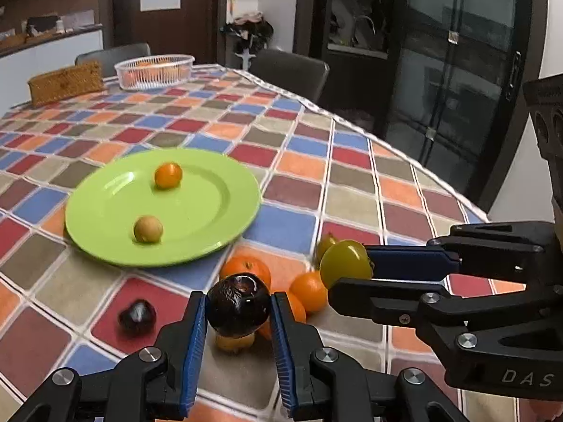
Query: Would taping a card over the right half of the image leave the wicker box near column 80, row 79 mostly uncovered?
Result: yes
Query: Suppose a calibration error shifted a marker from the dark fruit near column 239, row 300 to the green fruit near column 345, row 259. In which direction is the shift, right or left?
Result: right
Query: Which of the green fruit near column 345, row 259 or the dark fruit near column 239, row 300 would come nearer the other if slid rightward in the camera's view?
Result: the dark fruit
